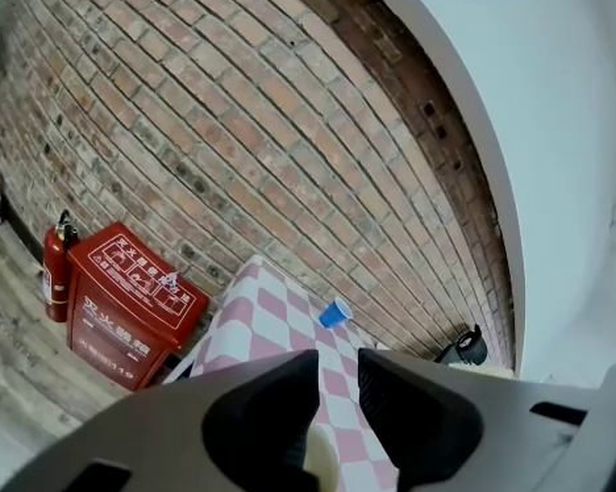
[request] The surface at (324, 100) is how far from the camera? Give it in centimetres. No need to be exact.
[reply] 43 centimetres
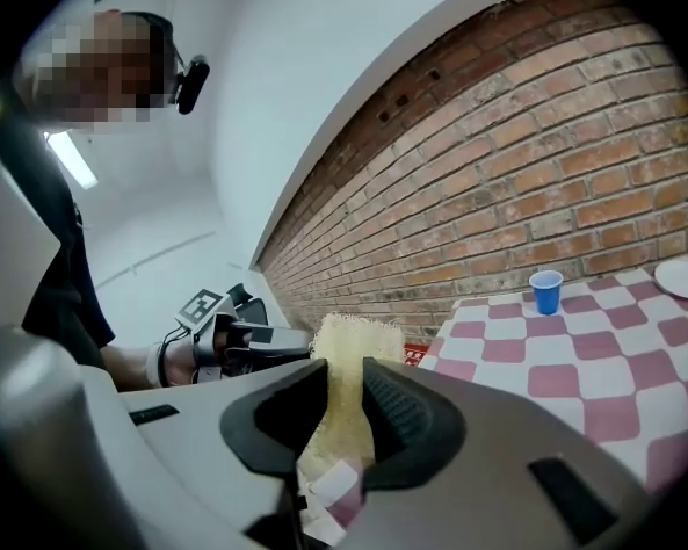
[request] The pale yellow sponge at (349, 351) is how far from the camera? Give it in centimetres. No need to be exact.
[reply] 12 centimetres
